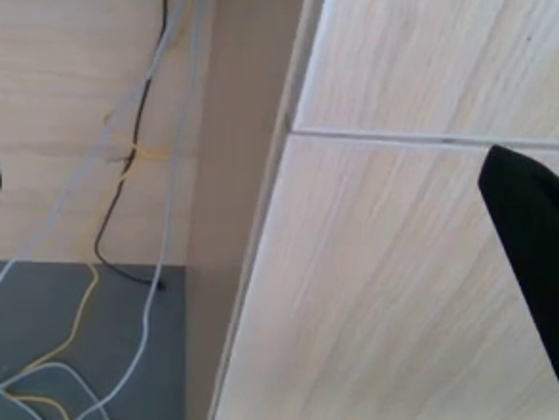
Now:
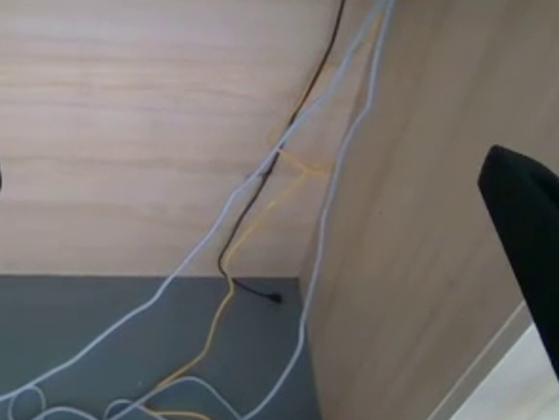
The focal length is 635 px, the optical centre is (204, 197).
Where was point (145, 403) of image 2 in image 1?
[6, 388]
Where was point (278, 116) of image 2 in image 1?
[128, 100]
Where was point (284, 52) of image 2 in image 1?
[120, 33]
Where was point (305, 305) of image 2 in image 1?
[185, 292]
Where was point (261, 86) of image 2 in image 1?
[104, 68]
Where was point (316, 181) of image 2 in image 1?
[180, 167]
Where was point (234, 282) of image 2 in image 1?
[108, 268]
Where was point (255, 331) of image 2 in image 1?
[130, 319]
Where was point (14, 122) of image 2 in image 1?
out of view
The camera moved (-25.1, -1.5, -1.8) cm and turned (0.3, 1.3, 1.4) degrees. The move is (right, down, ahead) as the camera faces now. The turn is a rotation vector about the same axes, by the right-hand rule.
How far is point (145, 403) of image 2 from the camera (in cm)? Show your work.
Same point in image 1: (6, 388)
Lens distortion: small
With the camera's turn undone = (6, 388) rotated by (-0.3, -1.3, -1.4) degrees = (-5, 398)
Shift in x = -5 - 145 = -150 px
Pixels from centre = -5 - 204 = -209 px
Depth = (focal length * move right - pixels from centre * move ahead) / shift = (635 * (-25.1) - (-209) * (-1.8)) / (-150) = (-15938.5 - 376.2) / (-150) = -16314.7 / (-150) = 108.8 cm
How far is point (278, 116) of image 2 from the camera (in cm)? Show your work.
Same point in image 1: (128, 100)
Lens distortion: small
With the camera's turn undone = (128, 100) rotated by (-0.3, -1.3, -1.4) degrees = (111, 105)
Shift in x = 111 - 278 = -167 px
Pixels from centre = 111 - 204 = -93 px
Depth = (focal length * move right - pixels from centre * move ahead) / shift = (635 * (-25.1) - (-93) * (-1.8)) / (-167) = (-15938.5 - 167.4) / (-167) = -16105.9 / (-167) = 96.4 cm
